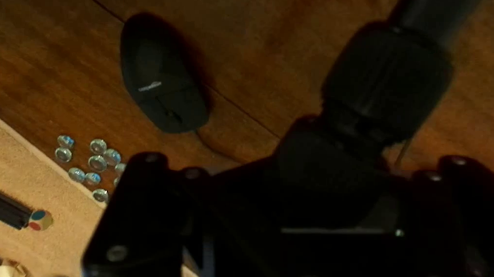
[request] The black mouse near (164, 78), length end to end?
[reply] The true length of the black mouse near (164, 78), not its pixel size, is 107 millimetres.
[request] As seen in the photo, which lies farther from the camera: the peach cloth near (3, 160) or the black mouse near (164, 78)?
[reply] When the peach cloth near (3, 160) and the black mouse near (164, 78) are compared by camera distance, the farther is the peach cloth.
[request] Estimate the true distance between the black mouse near (164, 78) and the peach cloth near (3, 160).
[reply] From the black mouse near (164, 78) to the peach cloth near (3, 160) it is 270 millimetres.
